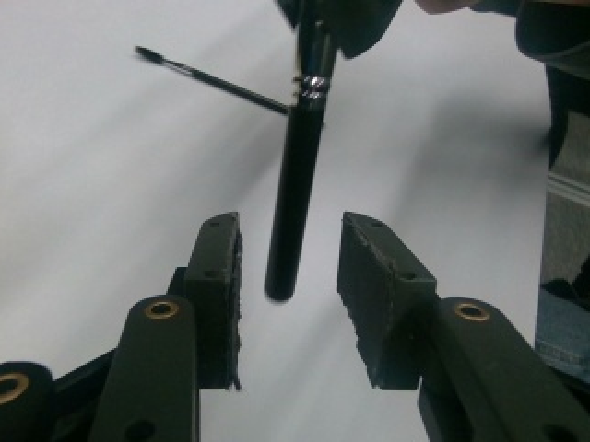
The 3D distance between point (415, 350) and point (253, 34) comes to 0.35 m.
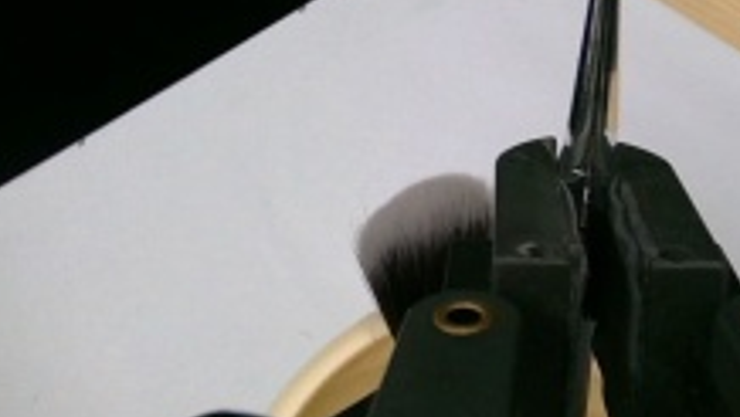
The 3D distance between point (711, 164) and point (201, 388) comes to 0.20 m.
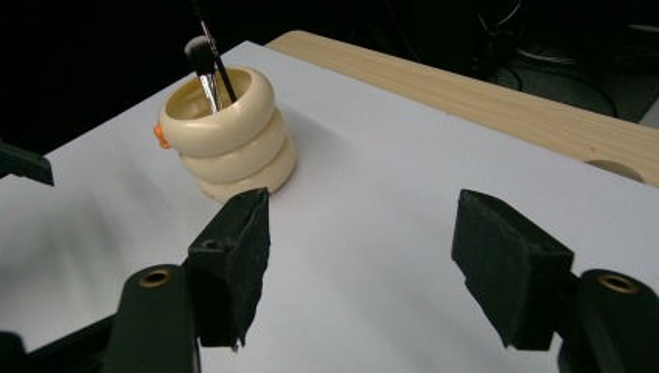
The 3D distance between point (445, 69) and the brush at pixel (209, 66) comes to 1.31 m.
